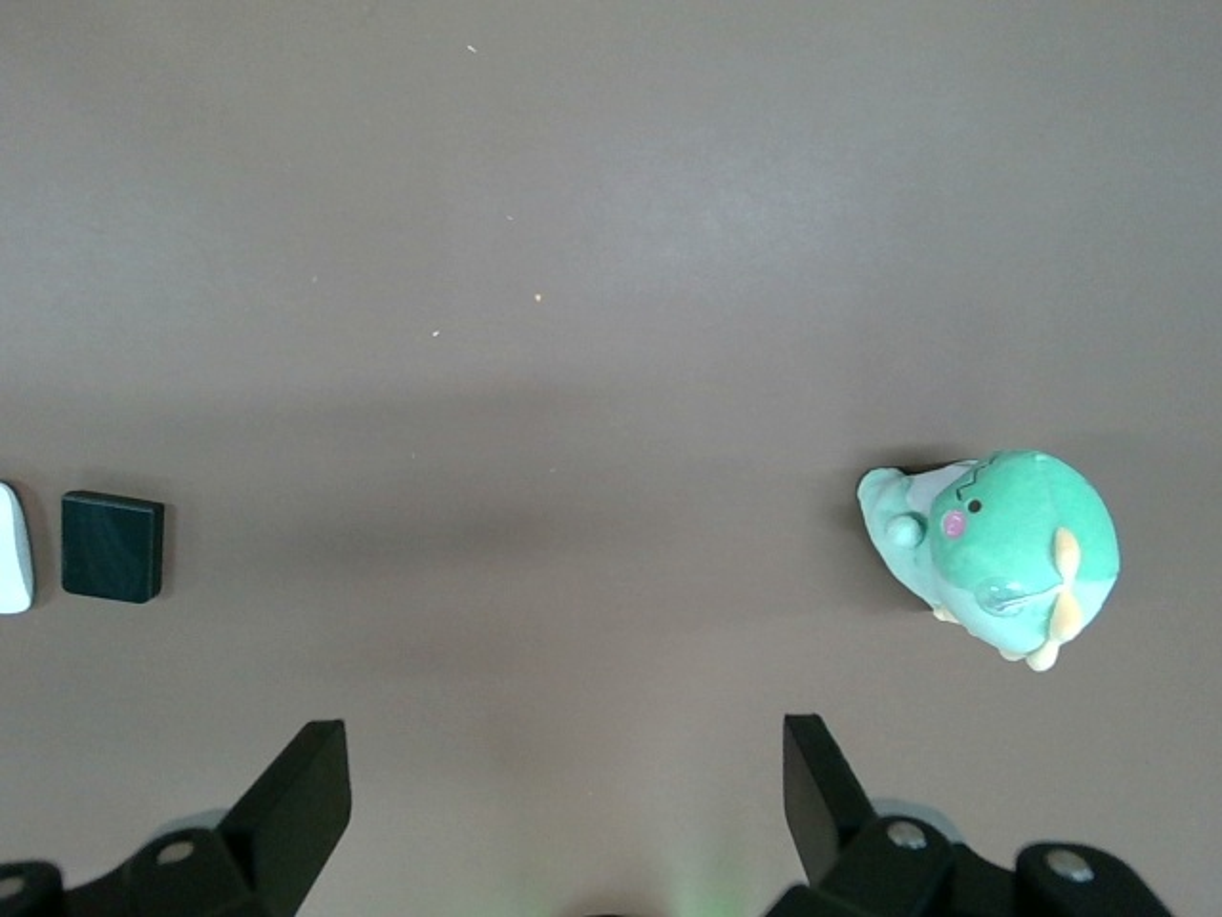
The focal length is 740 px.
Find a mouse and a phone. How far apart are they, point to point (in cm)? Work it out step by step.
Mouse: pixel (14, 549), depth ~ 59.3 cm
Phone: pixel (111, 545), depth ~ 59.1 cm
Difference in the image plane ~ 8.0 cm
Depth difference = 59.3 - 59.1 = 0.2 cm
Straight-line distance = sqrt(difference in the image plane**2 + depth difference**2) = sqrt(8.0**2 + 0.2**2) = 8.0 cm
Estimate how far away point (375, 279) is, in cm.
55.6
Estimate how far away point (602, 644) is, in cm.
62.2
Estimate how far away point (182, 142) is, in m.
0.535
